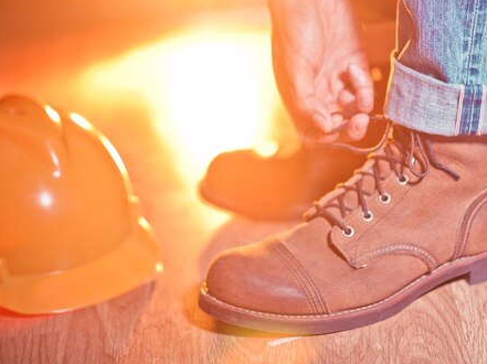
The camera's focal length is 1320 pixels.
range to the surface at (334, 279) = 112cm
estimated depth of the boot sole at pixel (380, 308) = 113cm
true distance the boot sole at pixel (380, 308) to the orange hard hat at pixel (24, 211) = 33cm
direct distance the brown leather boot at pixel (385, 239)–the surface at (28, 206) = 32cm
est. distance the boot toe cap at pixel (262, 280) to the surface at (334, 279) = 6cm
the hard hat brim at pixel (65, 281) ↔ the rolled denim cuff at pixel (451, 105) distance = 39cm
